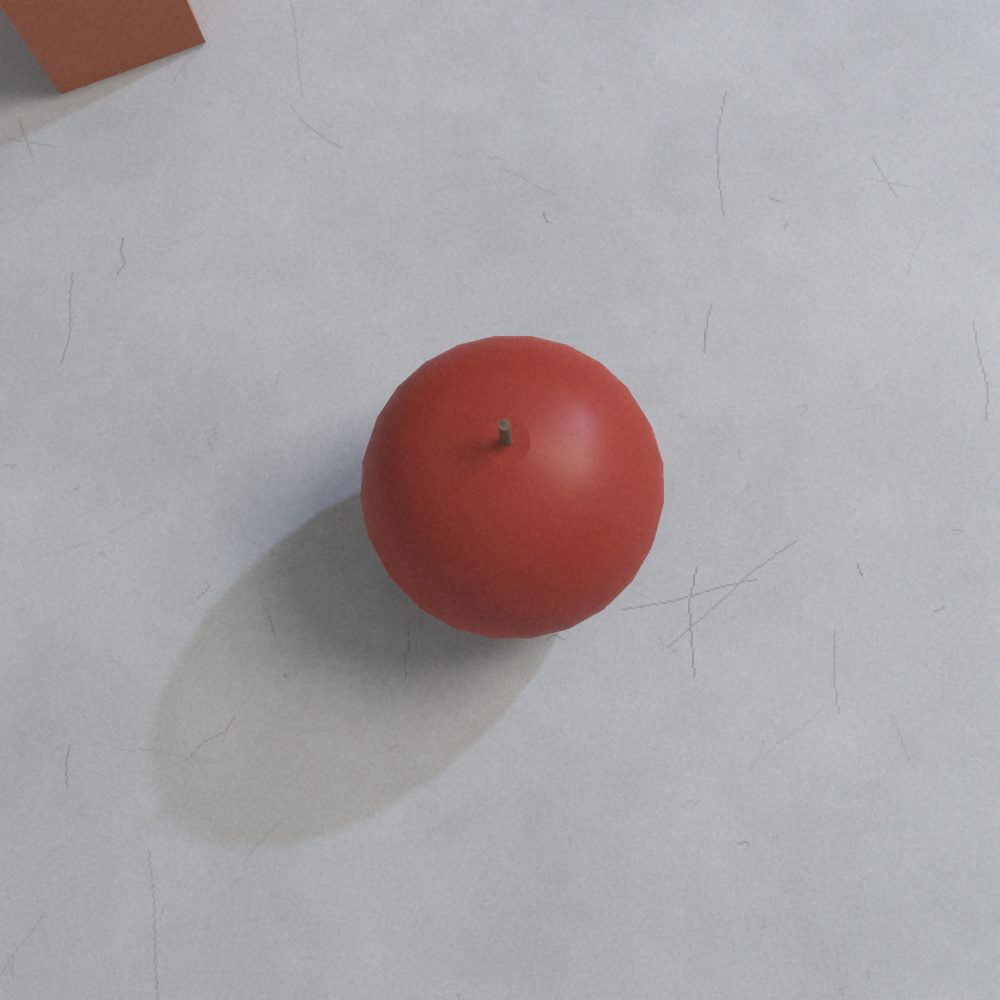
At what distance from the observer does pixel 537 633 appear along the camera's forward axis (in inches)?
9.84

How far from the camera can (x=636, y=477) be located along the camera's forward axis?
23.7 cm

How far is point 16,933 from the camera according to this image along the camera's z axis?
26.8 centimetres

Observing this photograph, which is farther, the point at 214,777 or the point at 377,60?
the point at 377,60

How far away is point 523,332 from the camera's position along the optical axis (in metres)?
0.306

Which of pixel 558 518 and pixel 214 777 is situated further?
pixel 214 777

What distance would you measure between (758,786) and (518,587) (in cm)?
8.7

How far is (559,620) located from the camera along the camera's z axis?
0.244 m

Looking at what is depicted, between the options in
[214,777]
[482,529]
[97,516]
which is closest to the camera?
[482,529]

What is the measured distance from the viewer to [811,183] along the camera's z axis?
315 mm

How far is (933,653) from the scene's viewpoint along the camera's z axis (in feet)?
0.908

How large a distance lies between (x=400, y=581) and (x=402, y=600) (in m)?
0.040

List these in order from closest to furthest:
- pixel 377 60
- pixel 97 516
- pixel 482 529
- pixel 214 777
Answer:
pixel 482 529 → pixel 214 777 → pixel 97 516 → pixel 377 60

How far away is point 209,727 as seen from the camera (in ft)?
0.919

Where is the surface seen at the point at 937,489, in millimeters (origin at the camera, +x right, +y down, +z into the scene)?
(114, -3, 288)

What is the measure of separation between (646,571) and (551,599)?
0.057 m

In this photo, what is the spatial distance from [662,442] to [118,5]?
0.642 ft

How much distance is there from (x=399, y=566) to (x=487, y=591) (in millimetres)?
22

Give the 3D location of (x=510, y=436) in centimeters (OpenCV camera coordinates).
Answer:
(0.2, -1.3, 22.4)

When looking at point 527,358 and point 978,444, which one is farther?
point 978,444

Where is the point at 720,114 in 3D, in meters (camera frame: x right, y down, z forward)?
(0.064, -0.112, 0.323)

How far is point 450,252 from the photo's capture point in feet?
1.032
